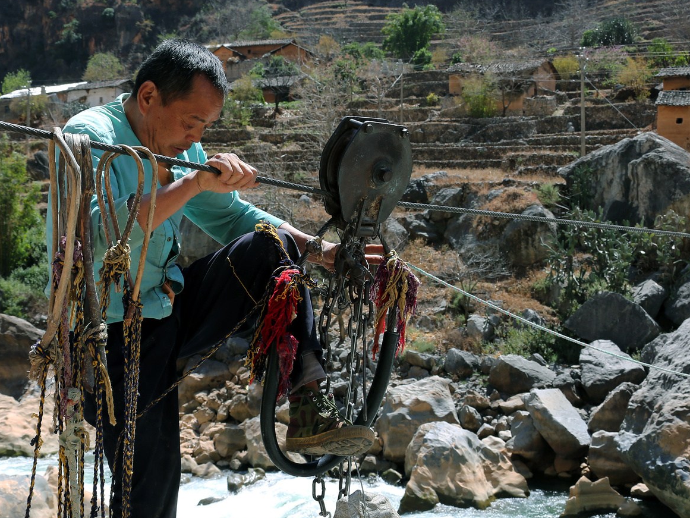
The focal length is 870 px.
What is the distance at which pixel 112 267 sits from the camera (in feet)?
7.39

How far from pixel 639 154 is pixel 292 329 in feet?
45.4

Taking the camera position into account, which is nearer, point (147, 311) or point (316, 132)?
point (147, 311)

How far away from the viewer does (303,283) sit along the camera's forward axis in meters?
2.57

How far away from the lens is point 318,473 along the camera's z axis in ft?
8.37

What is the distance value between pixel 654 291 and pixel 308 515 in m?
6.63

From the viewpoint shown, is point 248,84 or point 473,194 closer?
point 473,194

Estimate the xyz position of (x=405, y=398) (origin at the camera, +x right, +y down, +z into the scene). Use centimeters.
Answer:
(68, 157, 974)

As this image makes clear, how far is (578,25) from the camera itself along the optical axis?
44.2m

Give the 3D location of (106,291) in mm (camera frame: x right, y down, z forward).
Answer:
(-642, 86, 2303)

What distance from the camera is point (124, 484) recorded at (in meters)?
2.49

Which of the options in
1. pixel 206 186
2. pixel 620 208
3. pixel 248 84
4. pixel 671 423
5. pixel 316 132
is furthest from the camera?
pixel 248 84

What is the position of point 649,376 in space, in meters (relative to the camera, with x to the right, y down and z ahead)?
(2.80, 1.08, 8.07)

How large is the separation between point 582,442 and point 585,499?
102 cm

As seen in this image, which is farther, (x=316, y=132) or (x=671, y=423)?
(x=316, y=132)

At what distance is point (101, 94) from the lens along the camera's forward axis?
38.4 meters

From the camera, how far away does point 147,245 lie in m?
2.27

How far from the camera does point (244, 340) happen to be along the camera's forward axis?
1363cm

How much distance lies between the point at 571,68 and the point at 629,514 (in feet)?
87.2

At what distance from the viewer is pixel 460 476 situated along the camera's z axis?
8.27 meters

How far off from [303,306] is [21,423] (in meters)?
10.5

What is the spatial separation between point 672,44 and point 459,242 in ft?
82.7

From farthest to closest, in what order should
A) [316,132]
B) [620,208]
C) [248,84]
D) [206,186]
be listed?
1. [248,84]
2. [316,132]
3. [620,208]
4. [206,186]
